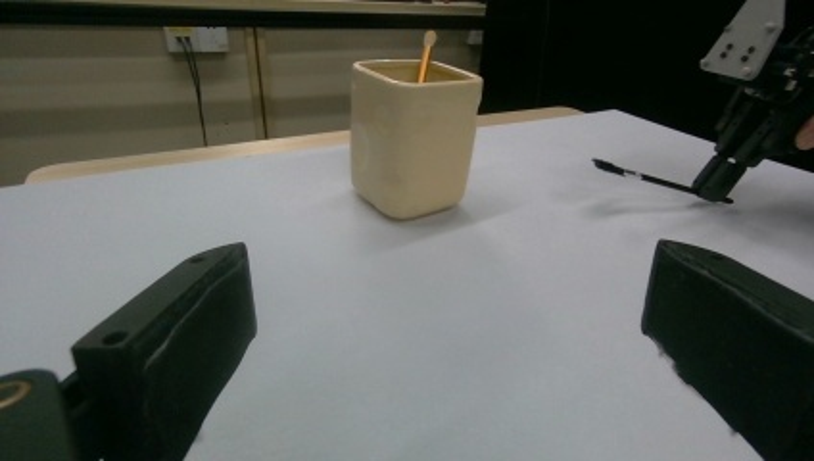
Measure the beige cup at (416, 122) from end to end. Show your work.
True size ≈ 13.6 cm
Edge pixels: (416, 60), (416, 216)
Size in pixels = 216 - 60 = 156 px
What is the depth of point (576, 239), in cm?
33.9
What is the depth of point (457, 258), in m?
0.30
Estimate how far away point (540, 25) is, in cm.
140.3
